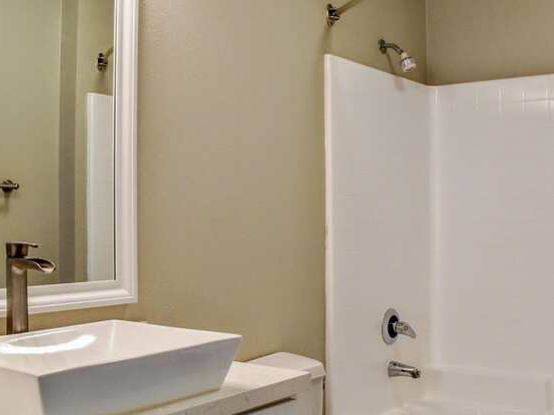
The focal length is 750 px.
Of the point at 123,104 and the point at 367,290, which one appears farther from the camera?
the point at 367,290

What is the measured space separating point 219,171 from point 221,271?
0.28 metres

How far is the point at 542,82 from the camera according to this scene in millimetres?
2933

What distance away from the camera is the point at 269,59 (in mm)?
2305

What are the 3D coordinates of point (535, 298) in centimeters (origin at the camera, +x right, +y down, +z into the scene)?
(101, 36, 291)

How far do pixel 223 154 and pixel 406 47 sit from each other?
51.8 inches

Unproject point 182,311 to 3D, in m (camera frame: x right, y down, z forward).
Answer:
(-0.25, 0.28, 1.98)

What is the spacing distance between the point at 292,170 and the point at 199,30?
1.89 feet

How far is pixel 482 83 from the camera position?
3.05 m

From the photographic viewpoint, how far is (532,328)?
291 centimetres

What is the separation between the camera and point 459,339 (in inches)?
120

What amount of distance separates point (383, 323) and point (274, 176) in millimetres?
804

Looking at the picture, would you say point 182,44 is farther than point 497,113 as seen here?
No

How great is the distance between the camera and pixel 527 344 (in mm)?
2918

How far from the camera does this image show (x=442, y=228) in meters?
3.13

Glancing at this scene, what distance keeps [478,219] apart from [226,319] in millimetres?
1367

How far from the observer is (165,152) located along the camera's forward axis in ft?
6.35

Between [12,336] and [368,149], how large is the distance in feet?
5.30

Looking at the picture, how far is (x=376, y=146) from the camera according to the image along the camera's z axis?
2.78 m

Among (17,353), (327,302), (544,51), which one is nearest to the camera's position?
(17,353)

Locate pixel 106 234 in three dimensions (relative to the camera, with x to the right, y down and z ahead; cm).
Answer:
(-40, 7, 178)

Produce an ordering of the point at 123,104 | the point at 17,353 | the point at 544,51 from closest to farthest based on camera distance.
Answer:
the point at 17,353 < the point at 123,104 < the point at 544,51

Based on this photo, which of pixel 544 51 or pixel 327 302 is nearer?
pixel 327 302
